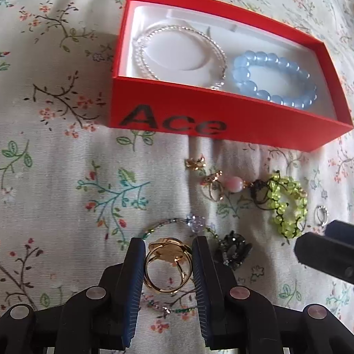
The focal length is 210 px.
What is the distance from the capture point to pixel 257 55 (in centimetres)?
16.8

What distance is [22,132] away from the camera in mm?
140

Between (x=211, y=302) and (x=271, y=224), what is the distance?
0.382 ft

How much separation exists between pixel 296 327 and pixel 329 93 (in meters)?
0.19

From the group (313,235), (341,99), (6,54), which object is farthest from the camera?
(341,99)

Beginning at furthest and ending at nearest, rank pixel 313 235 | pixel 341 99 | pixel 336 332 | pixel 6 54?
pixel 341 99
pixel 6 54
pixel 313 235
pixel 336 332

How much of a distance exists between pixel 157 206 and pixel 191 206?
0.02m

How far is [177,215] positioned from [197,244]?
0.05m

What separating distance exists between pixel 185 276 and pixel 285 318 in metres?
0.09

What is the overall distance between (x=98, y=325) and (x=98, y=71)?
0.559 feet

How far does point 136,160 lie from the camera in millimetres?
165

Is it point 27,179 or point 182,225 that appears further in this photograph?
point 182,225

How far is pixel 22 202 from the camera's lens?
0.434 ft

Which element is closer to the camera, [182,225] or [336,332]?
[336,332]

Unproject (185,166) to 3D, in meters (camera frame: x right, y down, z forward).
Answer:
(0.006, -0.007, 0.176)

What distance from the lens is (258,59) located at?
0.17 metres

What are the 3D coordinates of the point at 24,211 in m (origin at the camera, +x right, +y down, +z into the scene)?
(-0.093, 0.021, 0.132)

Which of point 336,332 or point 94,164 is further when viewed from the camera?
point 94,164

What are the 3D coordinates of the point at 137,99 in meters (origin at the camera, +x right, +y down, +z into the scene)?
(-0.022, -0.044, 0.135)

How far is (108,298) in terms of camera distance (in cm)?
7.5

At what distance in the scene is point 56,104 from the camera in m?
0.15

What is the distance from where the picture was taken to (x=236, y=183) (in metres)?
0.18

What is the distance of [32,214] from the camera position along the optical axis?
0.437 ft
